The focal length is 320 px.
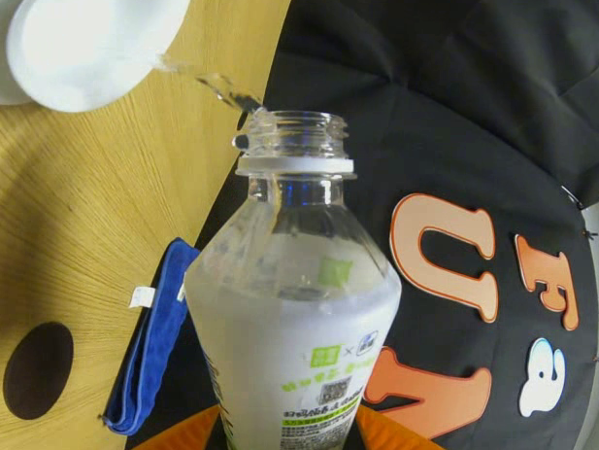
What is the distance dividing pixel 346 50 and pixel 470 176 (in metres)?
0.484

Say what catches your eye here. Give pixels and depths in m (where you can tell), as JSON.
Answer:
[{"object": "water bottle", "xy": [294, 318]}, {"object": "coaster", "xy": [38, 370]}, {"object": "teacup", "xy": [100, 21]}, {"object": "blue towel", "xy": [153, 337], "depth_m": 0.382}]

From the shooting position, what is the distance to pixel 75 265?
0.195 m

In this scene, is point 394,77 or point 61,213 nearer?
point 61,213

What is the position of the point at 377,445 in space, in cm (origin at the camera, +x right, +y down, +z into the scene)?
(2.8, 8.3, 7.8)

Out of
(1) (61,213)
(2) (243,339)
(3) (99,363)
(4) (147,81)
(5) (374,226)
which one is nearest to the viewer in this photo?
(2) (243,339)

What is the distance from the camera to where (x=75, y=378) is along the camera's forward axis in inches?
8.60

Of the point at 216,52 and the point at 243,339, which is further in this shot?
the point at 216,52

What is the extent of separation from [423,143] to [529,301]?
520mm

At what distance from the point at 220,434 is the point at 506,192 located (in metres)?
0.859

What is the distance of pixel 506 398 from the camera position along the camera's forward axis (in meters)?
0.481

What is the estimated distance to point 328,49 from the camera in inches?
27.59

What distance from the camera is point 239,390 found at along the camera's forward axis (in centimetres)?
6.4

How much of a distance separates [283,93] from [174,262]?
52.1 centimetres

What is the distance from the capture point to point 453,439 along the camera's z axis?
0.416 meters

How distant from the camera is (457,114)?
0.724 m

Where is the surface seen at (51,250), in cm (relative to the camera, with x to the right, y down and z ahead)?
(-16.6, 1.2, 16.0)

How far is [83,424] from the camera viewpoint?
0.231m
